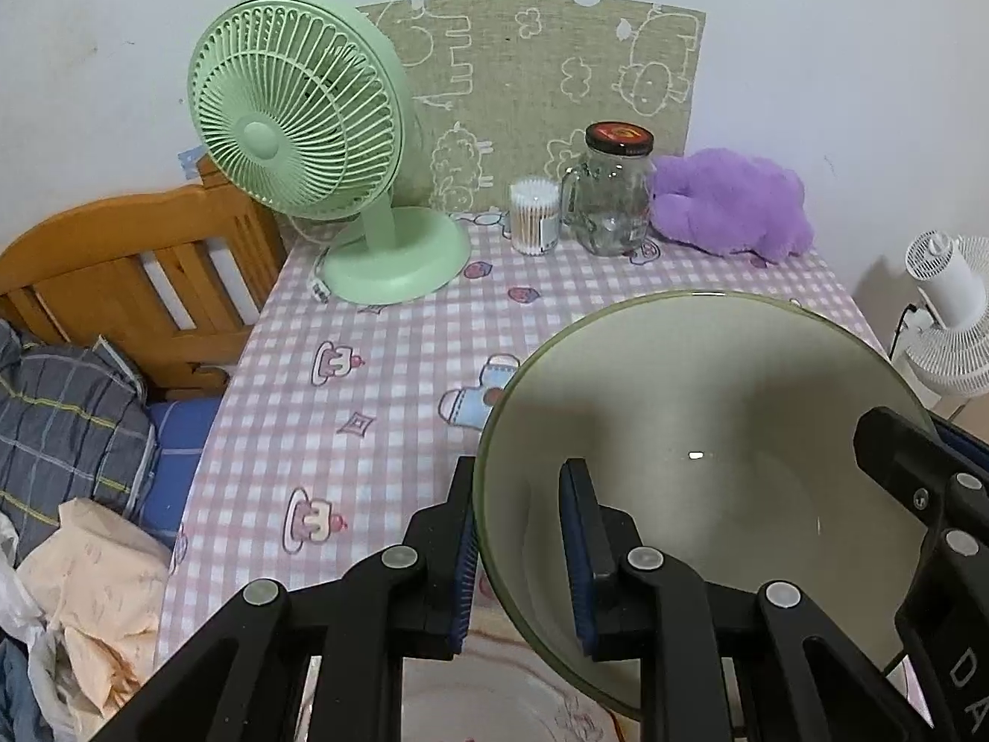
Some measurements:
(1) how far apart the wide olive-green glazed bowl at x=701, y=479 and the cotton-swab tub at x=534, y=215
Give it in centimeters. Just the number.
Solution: 38.0
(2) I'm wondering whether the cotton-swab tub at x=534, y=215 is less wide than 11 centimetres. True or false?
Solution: true
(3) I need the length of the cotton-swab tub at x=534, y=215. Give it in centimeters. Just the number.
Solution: 8.9
